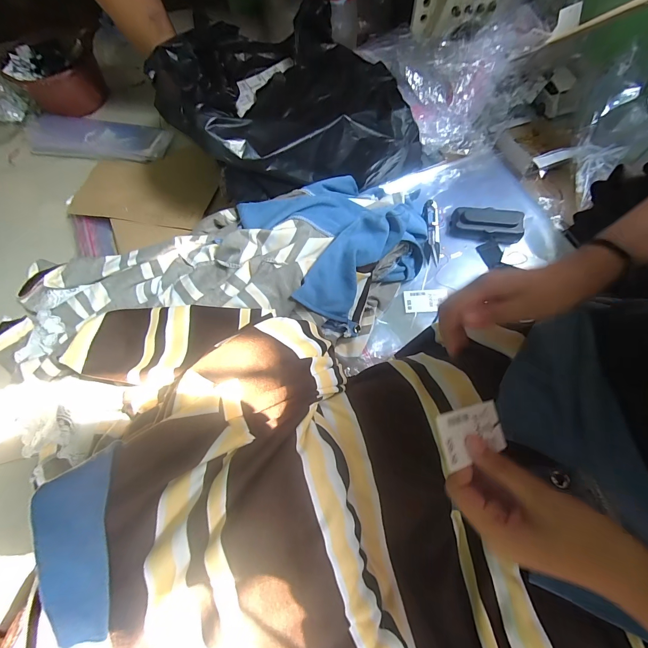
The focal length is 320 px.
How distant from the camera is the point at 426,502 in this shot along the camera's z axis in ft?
0.934

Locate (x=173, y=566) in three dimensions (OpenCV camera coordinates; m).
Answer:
(-0.097, 0.157, 0.205)

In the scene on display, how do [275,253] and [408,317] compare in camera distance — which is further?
[408,317]

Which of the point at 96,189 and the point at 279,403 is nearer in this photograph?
the point at 279,403

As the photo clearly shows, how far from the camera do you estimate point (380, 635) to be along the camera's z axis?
0.221m

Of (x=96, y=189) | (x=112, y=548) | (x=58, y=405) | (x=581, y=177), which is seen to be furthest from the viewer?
(x=96, y=189)

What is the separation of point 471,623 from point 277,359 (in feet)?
0.869

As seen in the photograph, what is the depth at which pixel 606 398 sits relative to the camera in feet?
0.857

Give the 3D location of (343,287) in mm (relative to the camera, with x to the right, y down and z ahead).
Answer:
(27, -50, 435)

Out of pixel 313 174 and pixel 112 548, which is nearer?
pixel 112 548

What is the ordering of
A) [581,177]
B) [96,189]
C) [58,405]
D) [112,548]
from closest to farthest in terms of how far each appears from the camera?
[112,548] < [58,405] < [581,177] < [96,189]

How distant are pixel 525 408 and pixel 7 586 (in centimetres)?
61.6

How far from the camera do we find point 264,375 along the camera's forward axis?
0.260 metres

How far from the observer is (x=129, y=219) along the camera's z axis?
1.825ft

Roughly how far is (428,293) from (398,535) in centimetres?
32.5

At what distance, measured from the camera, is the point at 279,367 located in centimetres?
26.7

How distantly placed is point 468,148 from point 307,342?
1.624 ft

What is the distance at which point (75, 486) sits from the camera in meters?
0.223

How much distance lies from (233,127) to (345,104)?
0.215 m

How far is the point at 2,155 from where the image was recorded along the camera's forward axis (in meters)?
0.665

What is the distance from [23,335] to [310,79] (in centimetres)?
61.2

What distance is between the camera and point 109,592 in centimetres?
20.4

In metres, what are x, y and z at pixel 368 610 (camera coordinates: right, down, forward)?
(0.032, 0.203, 0.224)
